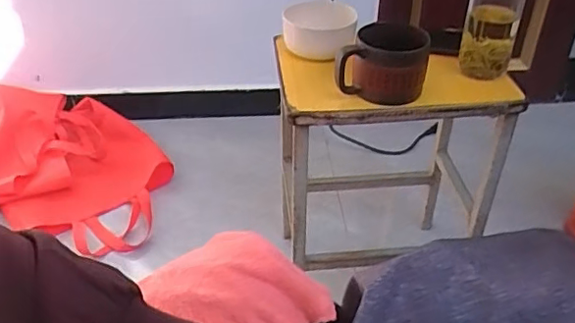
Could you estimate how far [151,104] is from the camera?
60.54 inches

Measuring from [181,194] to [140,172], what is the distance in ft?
0.351

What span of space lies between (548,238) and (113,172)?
987mm

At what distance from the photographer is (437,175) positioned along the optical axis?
1.106m

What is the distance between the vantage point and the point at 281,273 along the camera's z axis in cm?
50.1

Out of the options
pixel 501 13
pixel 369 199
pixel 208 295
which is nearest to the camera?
pixel 208 295

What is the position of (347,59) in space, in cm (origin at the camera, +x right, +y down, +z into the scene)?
(7.7, -13.1, 71.7)

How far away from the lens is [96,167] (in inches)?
53.86

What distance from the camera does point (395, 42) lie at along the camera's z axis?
73.3 centimetres

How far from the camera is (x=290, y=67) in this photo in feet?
2.872

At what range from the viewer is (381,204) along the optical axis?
119.1cm

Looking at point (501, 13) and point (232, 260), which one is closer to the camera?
point (232, 260)

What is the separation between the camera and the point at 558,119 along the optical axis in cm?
166.2

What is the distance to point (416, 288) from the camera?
0.616m

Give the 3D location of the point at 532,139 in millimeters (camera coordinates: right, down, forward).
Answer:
(752, -66, 1717)

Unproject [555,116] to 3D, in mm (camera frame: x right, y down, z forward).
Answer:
(796, -134, 1656)

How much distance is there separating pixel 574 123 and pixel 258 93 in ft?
3.129

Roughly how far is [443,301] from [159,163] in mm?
827

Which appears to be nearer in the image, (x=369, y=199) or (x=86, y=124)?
(x=369, y=199)

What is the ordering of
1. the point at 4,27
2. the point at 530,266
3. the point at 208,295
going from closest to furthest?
the point at 208,295 → the point at 530,266 → the point at 4,27

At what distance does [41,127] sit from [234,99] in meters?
0.494

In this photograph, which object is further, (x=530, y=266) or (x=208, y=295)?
(x=530, y=266)

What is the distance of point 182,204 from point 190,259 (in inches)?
32.24
